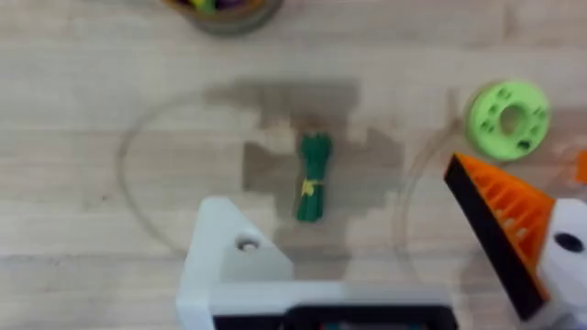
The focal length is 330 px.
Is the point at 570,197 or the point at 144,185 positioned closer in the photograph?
the point at 144,185

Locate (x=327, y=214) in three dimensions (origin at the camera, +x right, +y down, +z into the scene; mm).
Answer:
(44, 55, 401)

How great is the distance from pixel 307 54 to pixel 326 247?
0.755ft

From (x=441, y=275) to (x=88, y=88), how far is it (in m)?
0.471

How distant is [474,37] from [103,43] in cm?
43.6

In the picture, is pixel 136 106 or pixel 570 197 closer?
pixel 136 106

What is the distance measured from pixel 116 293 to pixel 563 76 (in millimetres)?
598

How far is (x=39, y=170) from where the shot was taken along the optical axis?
37.3cm

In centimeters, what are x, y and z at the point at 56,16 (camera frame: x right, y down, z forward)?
(-26.1, -16.9, 37.2)

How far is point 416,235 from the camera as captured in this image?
410 millimetres

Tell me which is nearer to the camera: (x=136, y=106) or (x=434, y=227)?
(x=136, y=106)

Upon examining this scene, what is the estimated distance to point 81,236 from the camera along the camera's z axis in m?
0.378

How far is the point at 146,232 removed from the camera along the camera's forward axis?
0.384 metres

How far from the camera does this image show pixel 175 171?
0.385 meters

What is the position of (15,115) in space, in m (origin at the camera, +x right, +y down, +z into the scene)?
(-0.306, -0.058, 0.371)

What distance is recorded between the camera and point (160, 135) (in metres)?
0.383

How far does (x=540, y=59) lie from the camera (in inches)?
16.23

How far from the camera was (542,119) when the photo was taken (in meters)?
0.395

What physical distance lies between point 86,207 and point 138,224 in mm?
60

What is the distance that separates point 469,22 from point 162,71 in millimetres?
369

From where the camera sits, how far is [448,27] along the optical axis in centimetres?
40.3
